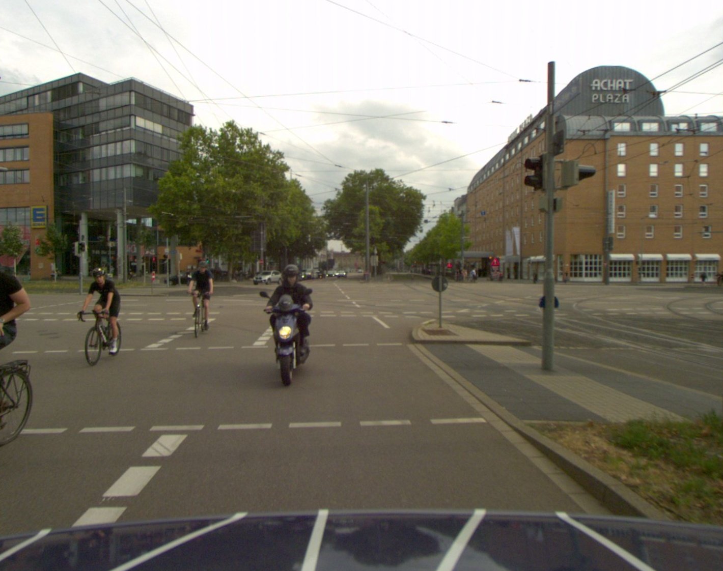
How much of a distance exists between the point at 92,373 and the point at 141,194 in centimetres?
5870

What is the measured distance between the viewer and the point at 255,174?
55.7m

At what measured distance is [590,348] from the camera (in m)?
10.4

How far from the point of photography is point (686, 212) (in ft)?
217

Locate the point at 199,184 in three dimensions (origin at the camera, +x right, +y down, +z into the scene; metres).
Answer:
(-19.69, -12.05, 54.01)

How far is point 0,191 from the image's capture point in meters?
61.1

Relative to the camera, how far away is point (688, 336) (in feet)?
40.7

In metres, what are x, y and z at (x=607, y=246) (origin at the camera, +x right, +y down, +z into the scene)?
(30.95, -5.01, 62.15)

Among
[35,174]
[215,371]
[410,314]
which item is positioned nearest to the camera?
[215,371]

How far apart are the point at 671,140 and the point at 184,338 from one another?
73383 millimetres

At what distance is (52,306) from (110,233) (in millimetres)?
61495

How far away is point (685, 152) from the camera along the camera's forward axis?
6583cm

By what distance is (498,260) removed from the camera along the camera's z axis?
7941 centimetres

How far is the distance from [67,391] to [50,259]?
219 feet

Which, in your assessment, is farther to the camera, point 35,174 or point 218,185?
point 35,174

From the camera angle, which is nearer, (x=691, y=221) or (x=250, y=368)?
(x=250, y=368)

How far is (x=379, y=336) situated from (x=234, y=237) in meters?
52.6

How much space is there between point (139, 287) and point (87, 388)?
37171 mm

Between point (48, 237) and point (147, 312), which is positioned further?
point (48, 237)

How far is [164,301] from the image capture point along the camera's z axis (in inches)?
933

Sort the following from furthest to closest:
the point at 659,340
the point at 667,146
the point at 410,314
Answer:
the point at 667,146
the point at 410,314
the point at 659,340

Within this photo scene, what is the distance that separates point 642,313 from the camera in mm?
18466

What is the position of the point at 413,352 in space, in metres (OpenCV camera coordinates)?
(0.94, 1.31, 9.16)
